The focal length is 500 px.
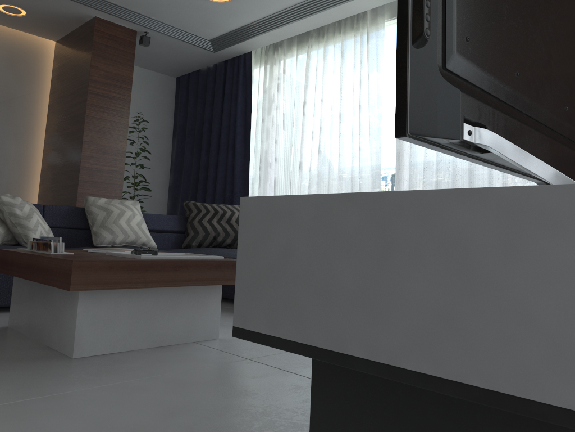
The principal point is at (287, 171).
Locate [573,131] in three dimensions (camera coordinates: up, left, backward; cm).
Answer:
(9, -65, -112)

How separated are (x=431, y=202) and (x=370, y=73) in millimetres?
4195

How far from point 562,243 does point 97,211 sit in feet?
12.0

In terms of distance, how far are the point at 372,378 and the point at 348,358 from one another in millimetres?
210

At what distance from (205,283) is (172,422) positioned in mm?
839

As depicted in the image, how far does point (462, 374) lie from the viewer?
1.56ft

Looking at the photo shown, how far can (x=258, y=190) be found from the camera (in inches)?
213

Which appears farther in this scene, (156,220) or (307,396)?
(156,220)

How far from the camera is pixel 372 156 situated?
4433 mm

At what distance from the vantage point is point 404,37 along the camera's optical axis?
689 mm

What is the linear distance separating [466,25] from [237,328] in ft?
1.84

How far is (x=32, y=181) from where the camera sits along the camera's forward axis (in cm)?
553

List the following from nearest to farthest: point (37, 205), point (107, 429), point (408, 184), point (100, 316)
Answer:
point (107, 429), point (100, 316), point (37, 205), point (408, 184)

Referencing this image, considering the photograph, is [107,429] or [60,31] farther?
[60,31]

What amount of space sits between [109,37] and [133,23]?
0.28 metres

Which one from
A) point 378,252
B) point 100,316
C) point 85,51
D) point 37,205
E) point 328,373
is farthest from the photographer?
point 85,51

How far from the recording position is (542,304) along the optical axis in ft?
1.42

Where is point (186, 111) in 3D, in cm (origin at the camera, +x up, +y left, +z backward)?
(80, 135, -659)

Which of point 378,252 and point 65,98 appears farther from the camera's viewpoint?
point 65,98

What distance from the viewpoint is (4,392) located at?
1334mm

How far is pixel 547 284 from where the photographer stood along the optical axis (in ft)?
1.42

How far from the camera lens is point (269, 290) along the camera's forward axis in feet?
2.21

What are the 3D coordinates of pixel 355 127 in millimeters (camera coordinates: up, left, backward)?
(406, -635, -4619)
